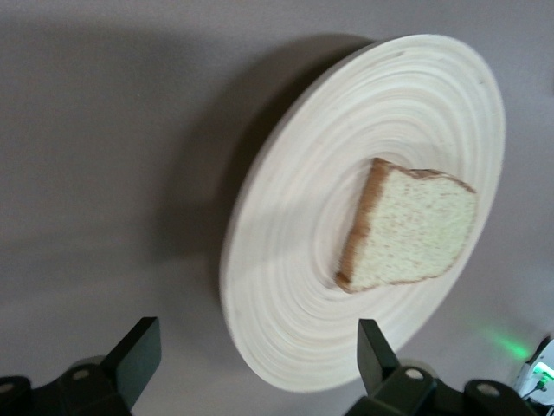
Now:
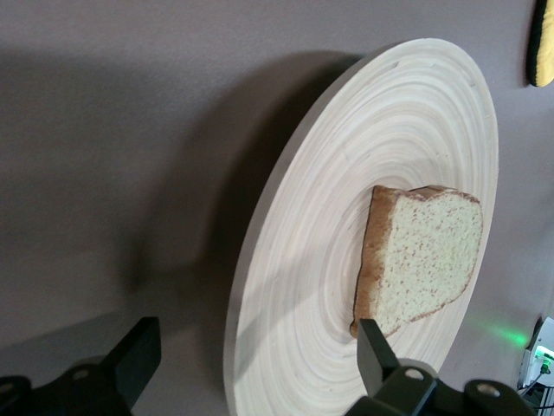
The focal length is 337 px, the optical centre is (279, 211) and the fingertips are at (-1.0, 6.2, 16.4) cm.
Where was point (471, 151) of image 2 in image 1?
[475, 144]
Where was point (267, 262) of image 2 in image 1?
[265, 197]
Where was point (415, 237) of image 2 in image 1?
[404, 209]
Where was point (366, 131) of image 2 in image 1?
[371, 107]
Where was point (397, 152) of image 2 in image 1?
[401, 132]
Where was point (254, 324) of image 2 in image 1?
[246, 250]
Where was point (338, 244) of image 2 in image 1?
[334, 200]
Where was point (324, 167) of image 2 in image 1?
[326, 129]
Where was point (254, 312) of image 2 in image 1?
[248, 239]
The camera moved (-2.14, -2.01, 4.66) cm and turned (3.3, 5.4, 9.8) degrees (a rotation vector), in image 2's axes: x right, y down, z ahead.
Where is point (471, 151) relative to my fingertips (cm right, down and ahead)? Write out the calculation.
Same point in image 1: (475, 144)
Lens distortion: small
Without the rotation = (475, 144) rotated by (-3.3, -5.4, -9.8) degrees = (421, 139)
Shift in x = 421 - 471 = -50 px
Pixels from centre = 421 - 279 = 142 px
Depth = (focal length × move right - pixels from centre × move ahead) / shift = (337 × (-2.14) - 142 × 4.66) / (-50) = (-721.18 - 661.72) / (-50) = -1382.9 / (-50) = 27.7 cm
Right of the camera ≈ 16.0 cm
Down from the camera ≈ -5.0 cm
From the fingertips = (right, down, depth) - fingertips = (16.0, -5.0, 27.7) - (-1.0, 6.2, 16.4) = (17.0, -11.2, 11.3) cm
Between the fingers? no
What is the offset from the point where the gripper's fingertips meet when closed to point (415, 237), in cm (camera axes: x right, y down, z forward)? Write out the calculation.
Same point in image 1: (404, 209)
Lens distortion: small
Without the rotation = (404, 209) rotated by (-3.3, -5.4, -9.8) degrees = (369, 210)
Shift in x = 369 - 415 = -46 px
Pixels from centre = 369 - 279 = 90 px
Depth = (focal length × move right - pixels from centre × move ahead) / shift = (337 × (-2.14) - 90 × 4.66) / (-46) = (-721.18 - 419.4) / (-46) = -1140.58 / (-46) = 24.8 cm
Right of the camera = (x - centre x) × depth / focal length = (415 - 279) × 24.8 / 337 = 10.0 cm
Down from the camera = (y - centre y) × depth / focal length = (237 - 211) × 24.8 / 337 = 1.9 cm
From the fingertips = (right, down, depth) - fingertips = (10.0, 1.9, 24.8) - (-1.0, 6.2, 16.4) = (11.0, -4.3, 8.4) cm
Between the fingers? no
